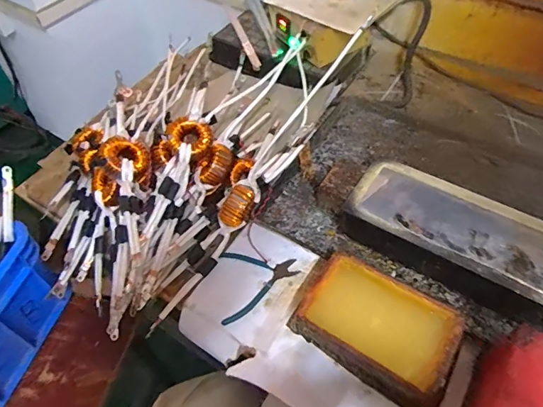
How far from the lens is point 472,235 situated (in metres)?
0.637

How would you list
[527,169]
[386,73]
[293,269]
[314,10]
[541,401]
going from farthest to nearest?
[386,73]
[314,10]
[527,169]
[293,269]
[541,401]

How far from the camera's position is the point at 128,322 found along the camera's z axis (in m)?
0.785

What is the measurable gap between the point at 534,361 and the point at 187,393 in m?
0.542

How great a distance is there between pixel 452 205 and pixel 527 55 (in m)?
0.502

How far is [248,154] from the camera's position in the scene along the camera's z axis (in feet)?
2.795

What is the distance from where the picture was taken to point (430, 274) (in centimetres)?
70.7

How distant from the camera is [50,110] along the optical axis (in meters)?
1.753

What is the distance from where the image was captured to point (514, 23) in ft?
2.948

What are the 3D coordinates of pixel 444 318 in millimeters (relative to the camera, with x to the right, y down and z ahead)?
(243, 161, 590)

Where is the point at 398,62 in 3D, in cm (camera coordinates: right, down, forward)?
(32.0, -35.7, 106.2)

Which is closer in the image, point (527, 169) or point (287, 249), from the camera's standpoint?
point (287, 249)

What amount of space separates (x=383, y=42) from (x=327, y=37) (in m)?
0.270

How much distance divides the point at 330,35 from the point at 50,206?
67.0cm

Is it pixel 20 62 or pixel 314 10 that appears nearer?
pixel 314 10

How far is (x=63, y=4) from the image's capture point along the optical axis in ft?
4.368

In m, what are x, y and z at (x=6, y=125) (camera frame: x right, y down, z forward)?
(-1.369, -0.404, 2.172)

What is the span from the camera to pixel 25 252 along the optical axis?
2.277 ft

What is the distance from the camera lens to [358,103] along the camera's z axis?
37.17 inches

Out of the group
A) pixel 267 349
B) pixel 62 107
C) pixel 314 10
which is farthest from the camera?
pixel 62 107

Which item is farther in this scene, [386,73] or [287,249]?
[386,73]

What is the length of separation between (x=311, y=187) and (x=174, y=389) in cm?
44.7

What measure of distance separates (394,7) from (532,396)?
90.2 cm
